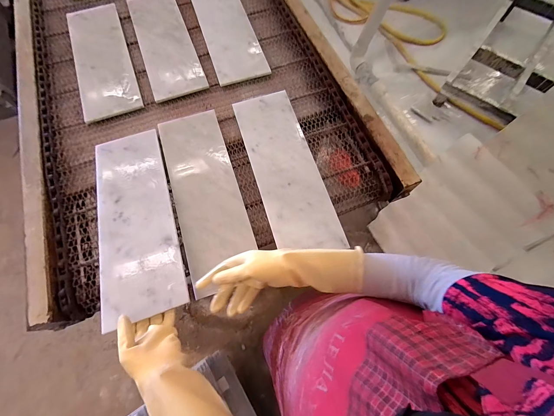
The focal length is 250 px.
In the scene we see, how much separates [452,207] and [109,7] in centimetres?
173.7

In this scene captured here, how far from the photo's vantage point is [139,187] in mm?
594

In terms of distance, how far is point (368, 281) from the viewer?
38.5 centimetres

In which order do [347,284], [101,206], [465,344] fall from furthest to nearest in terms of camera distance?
[101,206] > [347,284] > [465,344]

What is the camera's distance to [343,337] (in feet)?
1.014

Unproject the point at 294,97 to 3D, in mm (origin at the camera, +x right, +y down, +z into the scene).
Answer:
(53, -331, 755)

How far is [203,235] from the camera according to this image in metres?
0.582

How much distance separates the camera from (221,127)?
2.319 ft

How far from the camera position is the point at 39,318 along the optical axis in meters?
0.521

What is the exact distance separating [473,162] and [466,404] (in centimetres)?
145.7

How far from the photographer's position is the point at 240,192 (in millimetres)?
635

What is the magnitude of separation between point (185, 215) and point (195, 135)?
229 mm

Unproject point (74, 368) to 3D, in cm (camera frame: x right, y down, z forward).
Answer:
(-91.6, 72.6, 114.4)

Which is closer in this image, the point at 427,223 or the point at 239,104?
the point at 239,104

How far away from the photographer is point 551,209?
1256mm

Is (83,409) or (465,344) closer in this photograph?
(465,344)

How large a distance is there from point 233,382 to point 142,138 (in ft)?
3.009

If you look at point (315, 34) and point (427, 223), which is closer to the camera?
point (315, 34)

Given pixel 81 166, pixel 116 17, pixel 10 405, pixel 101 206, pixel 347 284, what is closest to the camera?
pixel 347 284

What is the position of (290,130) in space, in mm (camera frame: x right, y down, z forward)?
(35, -212, 690)

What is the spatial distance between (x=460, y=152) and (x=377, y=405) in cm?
149.3

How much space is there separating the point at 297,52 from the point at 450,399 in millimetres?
898

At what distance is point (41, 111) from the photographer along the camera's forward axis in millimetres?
724
